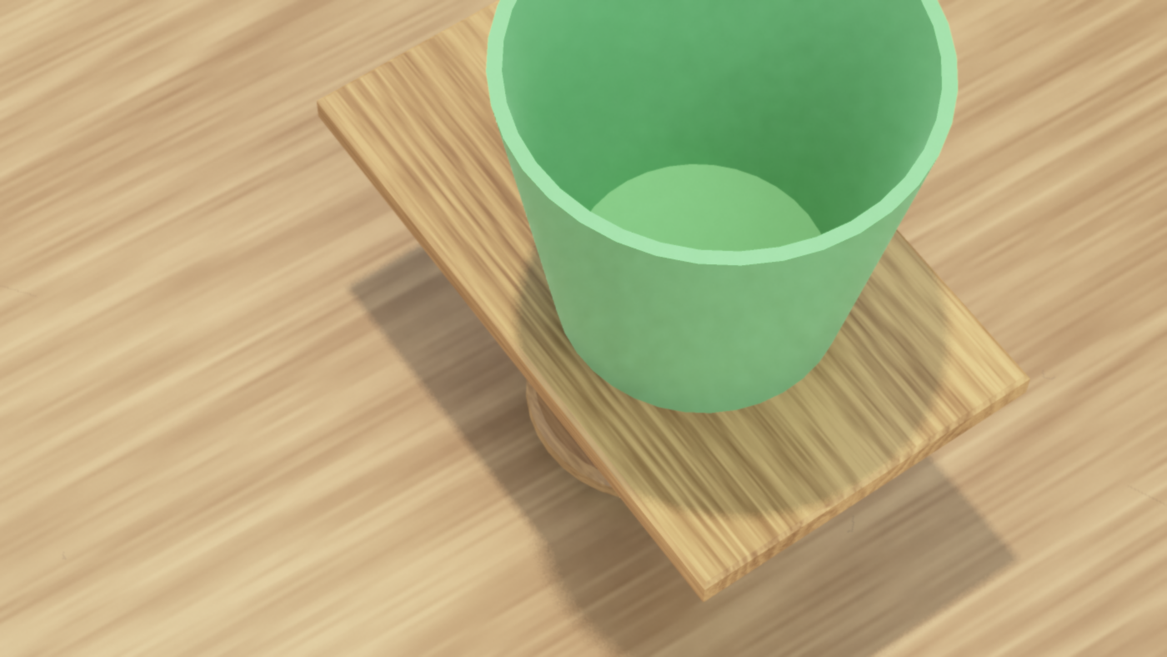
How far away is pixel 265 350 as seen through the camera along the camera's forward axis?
2.210 ft

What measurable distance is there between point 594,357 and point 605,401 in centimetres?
1.1

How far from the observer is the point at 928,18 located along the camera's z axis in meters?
0.537

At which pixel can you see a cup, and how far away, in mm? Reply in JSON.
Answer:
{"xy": [716, 173], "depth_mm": 610}

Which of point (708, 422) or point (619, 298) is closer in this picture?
point (619, 298)

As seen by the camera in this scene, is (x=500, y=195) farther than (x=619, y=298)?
Yes

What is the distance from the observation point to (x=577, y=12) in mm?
561

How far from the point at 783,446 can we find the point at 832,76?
78mm

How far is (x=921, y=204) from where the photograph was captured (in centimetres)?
69.8

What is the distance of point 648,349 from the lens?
1.823 feet

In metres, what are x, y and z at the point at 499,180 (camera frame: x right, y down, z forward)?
(-0.018, -0.033, 0.613)

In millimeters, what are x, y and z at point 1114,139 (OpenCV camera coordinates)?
(135, -48, 709)

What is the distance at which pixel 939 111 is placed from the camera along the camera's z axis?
1.724 ft

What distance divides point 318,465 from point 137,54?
0.129 meters

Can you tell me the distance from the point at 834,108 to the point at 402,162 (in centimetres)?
9.9

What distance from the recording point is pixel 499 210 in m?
0.609

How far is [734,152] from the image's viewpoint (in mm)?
607
